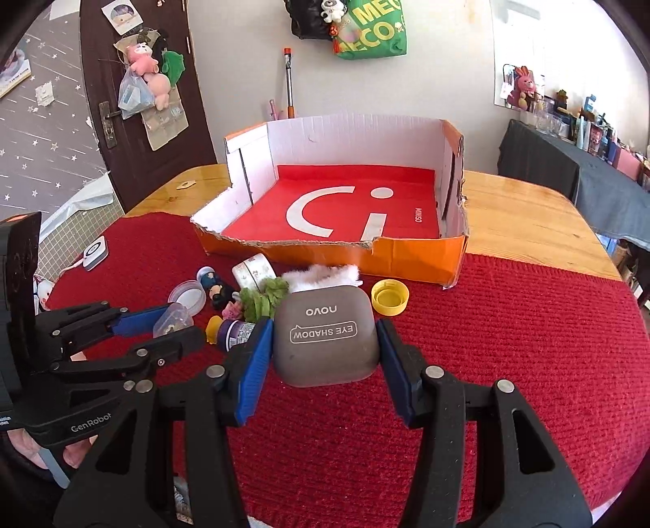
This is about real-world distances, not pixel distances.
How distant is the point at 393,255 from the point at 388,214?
13.1cm

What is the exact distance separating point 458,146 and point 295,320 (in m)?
0.21

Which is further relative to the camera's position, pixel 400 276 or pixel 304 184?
pixel 304 184

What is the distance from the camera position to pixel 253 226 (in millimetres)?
308

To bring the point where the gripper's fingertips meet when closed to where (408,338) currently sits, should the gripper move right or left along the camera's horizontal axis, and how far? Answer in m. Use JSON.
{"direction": "right", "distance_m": 0.062}

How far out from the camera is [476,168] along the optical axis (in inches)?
42.34

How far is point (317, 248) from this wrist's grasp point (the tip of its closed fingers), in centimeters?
7.9

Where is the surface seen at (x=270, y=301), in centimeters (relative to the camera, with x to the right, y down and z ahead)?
(-4.0, 3.2, 18.7)

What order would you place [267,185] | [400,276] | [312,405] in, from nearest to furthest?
1. [312,405]
2. [400,276]
3. [267,185]

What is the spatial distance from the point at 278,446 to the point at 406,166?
0.36 metres

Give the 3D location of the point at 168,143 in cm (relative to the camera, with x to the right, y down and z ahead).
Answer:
(-92.9, -70.0, 119.1)

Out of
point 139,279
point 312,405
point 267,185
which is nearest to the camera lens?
point 312,405

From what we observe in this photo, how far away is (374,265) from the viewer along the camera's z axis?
200 millimetres

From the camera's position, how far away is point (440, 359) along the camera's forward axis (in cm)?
15.5

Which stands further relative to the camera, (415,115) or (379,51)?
(415,115)

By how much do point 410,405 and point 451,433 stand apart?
0.065ft

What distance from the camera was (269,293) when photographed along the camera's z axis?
0.19 meters

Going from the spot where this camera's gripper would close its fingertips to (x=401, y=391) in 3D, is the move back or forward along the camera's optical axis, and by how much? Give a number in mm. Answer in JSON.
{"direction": "back", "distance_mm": 54}

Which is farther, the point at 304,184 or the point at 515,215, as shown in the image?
the point at 304,184

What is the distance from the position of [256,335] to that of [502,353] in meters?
0.17

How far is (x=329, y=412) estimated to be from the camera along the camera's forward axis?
0.457ft

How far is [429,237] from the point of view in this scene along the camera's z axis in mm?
249

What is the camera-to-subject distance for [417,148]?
0.31 meters

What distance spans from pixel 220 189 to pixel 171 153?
1.18 metres

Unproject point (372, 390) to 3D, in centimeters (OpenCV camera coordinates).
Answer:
(3.3, 8.6, 14.7)

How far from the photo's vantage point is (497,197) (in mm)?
329

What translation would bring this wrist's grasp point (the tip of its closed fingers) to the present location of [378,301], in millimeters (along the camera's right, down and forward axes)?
(44, -2, 69)
